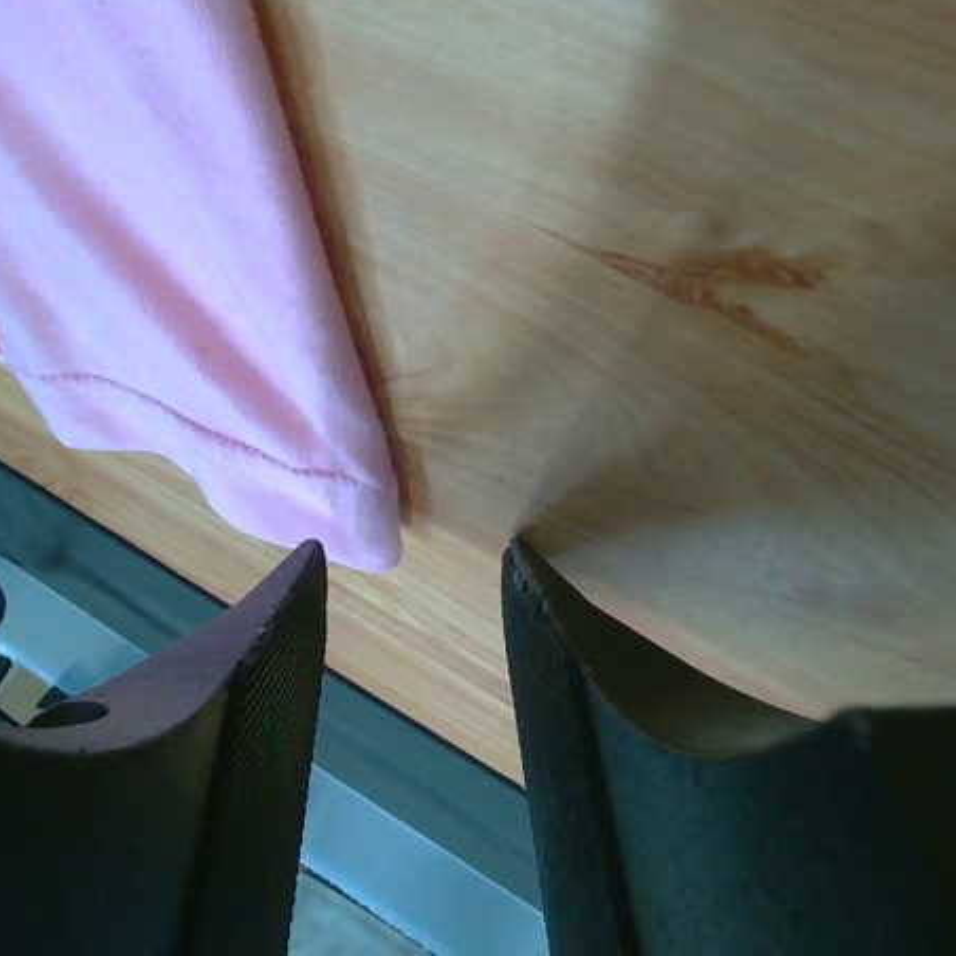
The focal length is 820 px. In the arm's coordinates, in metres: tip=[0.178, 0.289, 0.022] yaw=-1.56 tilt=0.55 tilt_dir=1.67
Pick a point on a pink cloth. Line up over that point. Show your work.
Pink cloth: at (24, 151)
Going straight down, the gripper lands at: (443, 518)
Offset right in the image ≈ -0.072 m
Offset up in the image ≈ 0.058 m
Image right, in the arm's axes = (cos(yaw), sin(yaw)) = (cos(-1.56), sin(-1.56)) = (0.011, -1.000)
Image up, in the arm's axes = (-sin(yaw), cos(yaw)) = (1.000, 0.011)
Move = offset right · image right + offset up · image up = -0.072 · (0.011, -1.000) + 0.058 · (1.000, 0.011) = (0.057, 0.073) m
Target = tip + move = (0.178, 0.289) + (0.057, 0.073) = (0.235, 0.362) m
Length of the move = √(0.057² + 0.073²) = 0.093 m
Already lined up (within 0.02 m)? 0.093 ≥ 0.02, so no
